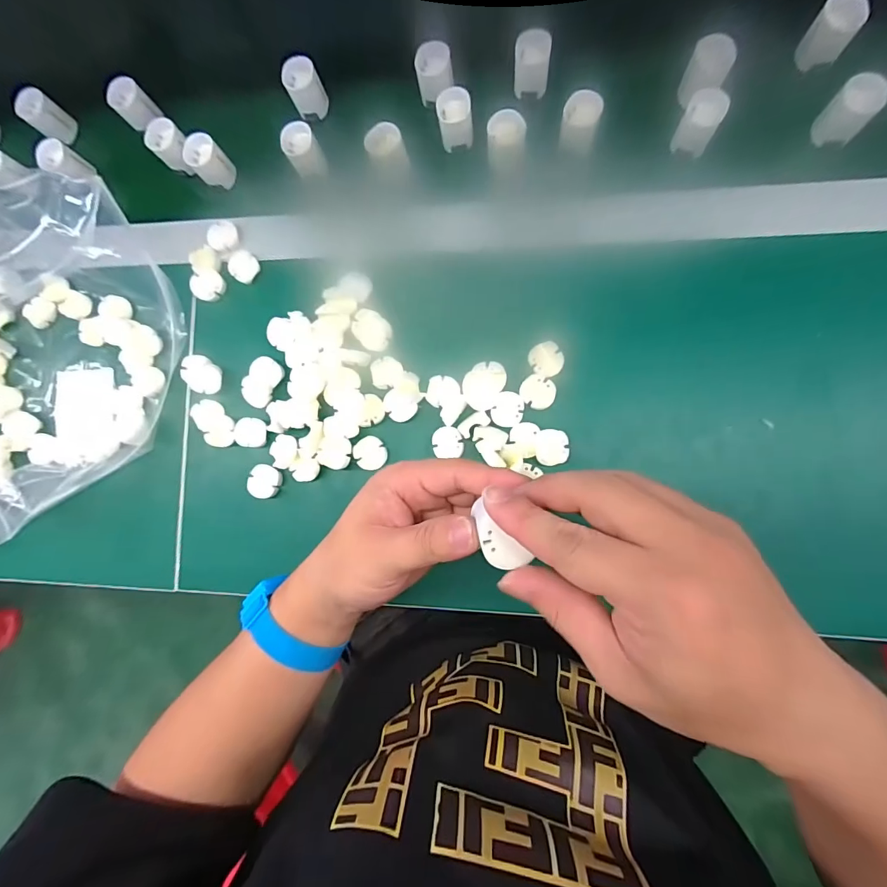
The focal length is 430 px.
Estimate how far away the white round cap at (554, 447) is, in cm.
33.7
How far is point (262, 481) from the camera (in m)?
0.364
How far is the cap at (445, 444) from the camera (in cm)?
35.1
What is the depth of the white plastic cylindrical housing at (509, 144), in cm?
35.8
